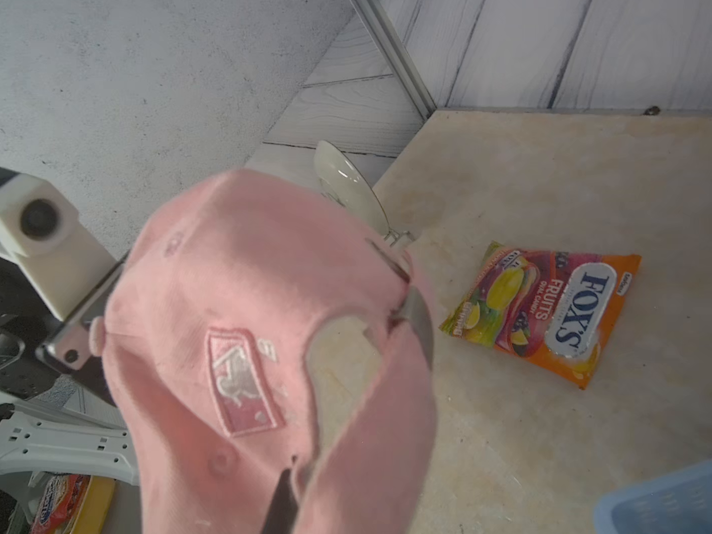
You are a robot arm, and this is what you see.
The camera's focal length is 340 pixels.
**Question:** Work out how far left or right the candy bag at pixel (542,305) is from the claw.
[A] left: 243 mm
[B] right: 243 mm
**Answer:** [B] right: 243 mm

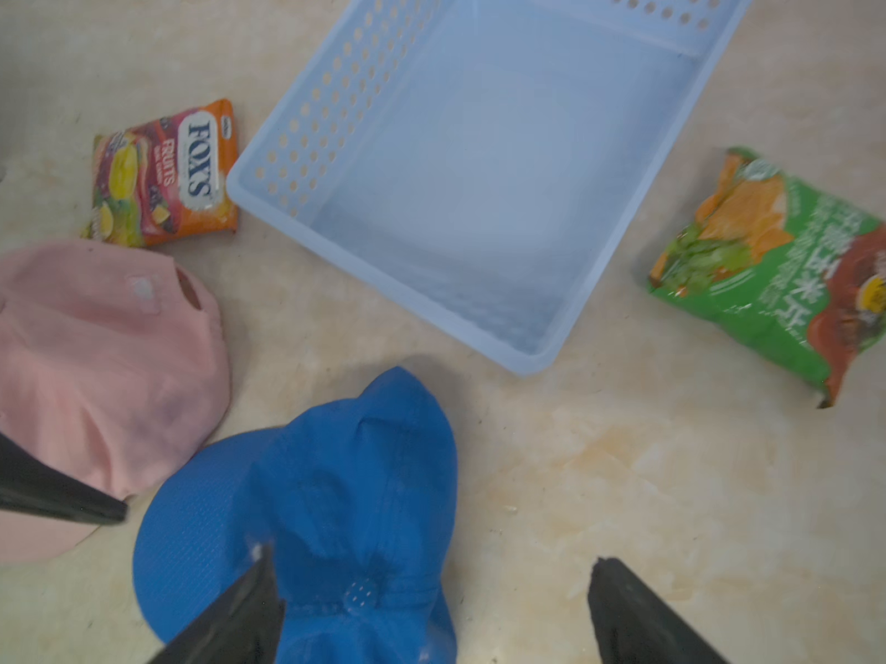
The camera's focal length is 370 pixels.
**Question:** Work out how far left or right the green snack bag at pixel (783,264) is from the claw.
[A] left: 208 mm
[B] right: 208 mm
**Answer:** [B] right: 208 mm

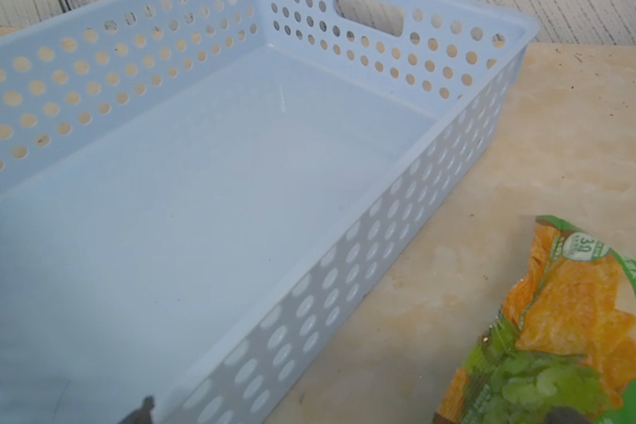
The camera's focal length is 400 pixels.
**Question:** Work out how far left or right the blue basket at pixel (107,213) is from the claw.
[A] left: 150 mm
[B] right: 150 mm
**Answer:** [A] left: 150 mm

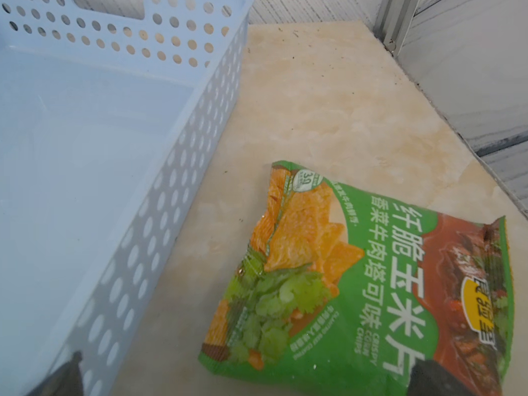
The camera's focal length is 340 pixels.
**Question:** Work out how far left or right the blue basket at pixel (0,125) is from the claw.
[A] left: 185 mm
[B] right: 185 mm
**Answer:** [A] left: 185 mm

